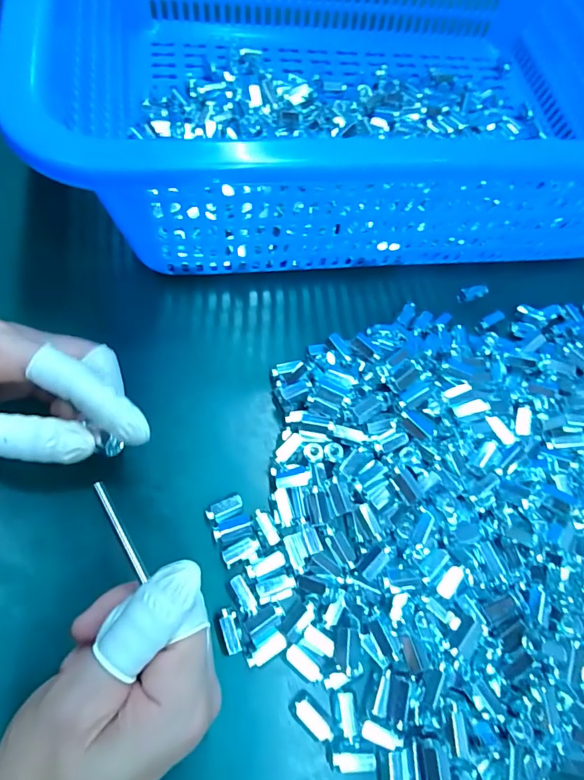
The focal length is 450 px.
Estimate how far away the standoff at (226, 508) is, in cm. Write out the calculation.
Edge pixels: (206, 517), (242, 501)
Real size ≈ 2.3 cm
Size in pixels = √((242 − 206)² + (517 − 501)²) = 39 px
Distance from the camera = focal length × real size ÷ size in pixels = 450 × 2.3 ÷ 39 = 26.5 cm
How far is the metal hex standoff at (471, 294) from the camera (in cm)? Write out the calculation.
Edge pixels: (457, 298), (488, 290)
Real size ≈ 2.5 cm
Size in pixels = √((488 − 457)² + (298 − 290)²) = 32 px
Distance from the camera = focal length × real size ÷ size in pixels = 450 × 2.5 ÷ 32 = 35.2 cm
